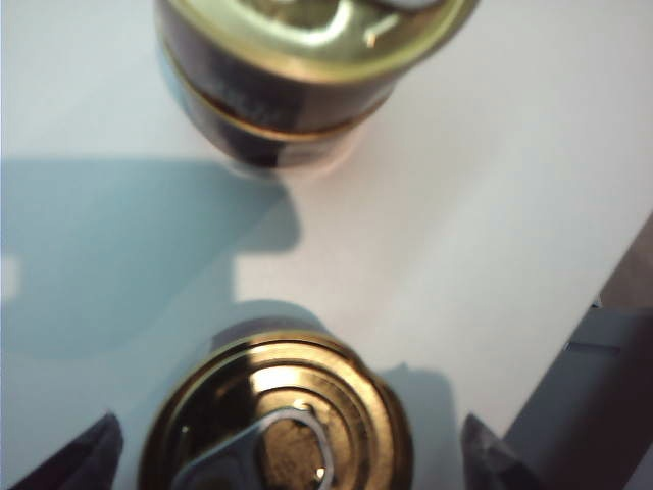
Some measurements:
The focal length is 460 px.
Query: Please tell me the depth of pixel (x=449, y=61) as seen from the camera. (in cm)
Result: 14.7 cm
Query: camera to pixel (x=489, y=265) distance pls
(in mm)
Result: 146 mm
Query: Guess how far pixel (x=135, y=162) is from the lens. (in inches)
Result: 4.9 in
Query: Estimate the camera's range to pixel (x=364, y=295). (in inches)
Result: 5.4 in
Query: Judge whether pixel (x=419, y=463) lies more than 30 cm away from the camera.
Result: nope
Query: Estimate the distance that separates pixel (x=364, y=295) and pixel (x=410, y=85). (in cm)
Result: 6.6 cm
